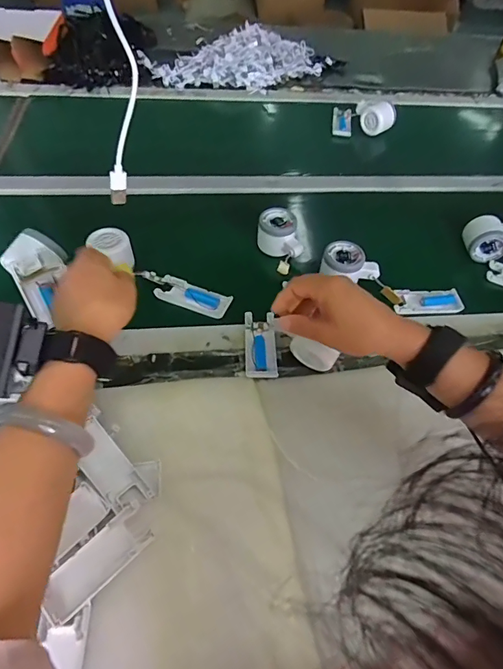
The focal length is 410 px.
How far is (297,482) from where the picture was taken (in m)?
0.435

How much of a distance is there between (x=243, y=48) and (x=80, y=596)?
1.079 metres

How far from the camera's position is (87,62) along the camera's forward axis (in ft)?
3.114

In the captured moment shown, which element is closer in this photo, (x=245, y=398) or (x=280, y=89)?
(x=245, y=398)

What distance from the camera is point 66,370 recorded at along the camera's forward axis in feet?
1.021

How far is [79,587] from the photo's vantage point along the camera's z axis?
0.346m

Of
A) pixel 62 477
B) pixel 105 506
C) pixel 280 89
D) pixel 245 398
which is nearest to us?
pixel 62 477

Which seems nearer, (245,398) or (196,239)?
(245,398)

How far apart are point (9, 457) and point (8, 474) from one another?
11 millimetres

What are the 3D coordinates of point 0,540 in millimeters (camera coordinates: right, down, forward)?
(-149, 123, 246)

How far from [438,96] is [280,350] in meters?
0.867

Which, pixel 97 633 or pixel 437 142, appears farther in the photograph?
pixel 437 142

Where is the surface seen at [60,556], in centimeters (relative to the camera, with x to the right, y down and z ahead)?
(-17.0, 19.8, 36.6)

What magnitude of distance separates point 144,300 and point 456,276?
2.046ft

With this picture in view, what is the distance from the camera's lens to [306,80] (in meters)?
1.047

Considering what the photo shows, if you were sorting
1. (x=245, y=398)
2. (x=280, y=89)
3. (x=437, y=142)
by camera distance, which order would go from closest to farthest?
(x=245, y=398)
(x=280, y=89)
(x=437, y=142)

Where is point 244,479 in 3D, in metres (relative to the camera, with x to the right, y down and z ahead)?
(-0.008, 0.152, 0.427)

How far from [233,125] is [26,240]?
0.670 meters

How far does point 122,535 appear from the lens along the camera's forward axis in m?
0.371

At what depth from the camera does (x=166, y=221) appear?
32.43 inches

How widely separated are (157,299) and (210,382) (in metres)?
0.156

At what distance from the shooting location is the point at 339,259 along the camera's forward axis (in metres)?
0.588

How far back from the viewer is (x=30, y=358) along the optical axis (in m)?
0.301
